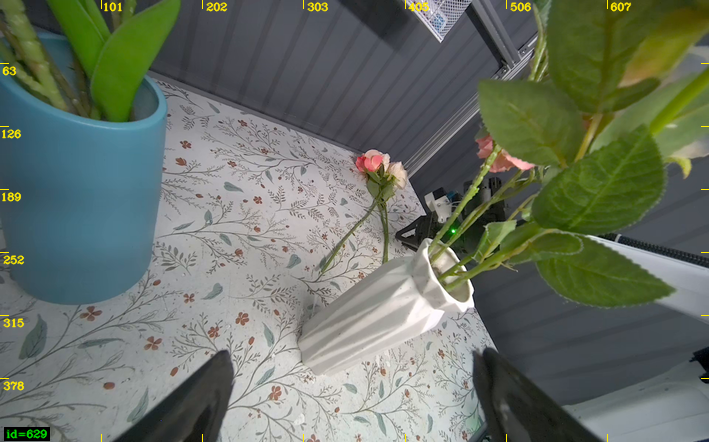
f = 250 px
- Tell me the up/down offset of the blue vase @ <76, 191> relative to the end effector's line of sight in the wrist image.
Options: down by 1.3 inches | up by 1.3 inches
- up by 1.3 inches
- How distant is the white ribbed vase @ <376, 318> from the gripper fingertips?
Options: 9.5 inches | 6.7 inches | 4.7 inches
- 6.7 inches
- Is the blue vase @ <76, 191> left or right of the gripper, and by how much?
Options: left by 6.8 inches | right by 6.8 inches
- left by 6.8 inches
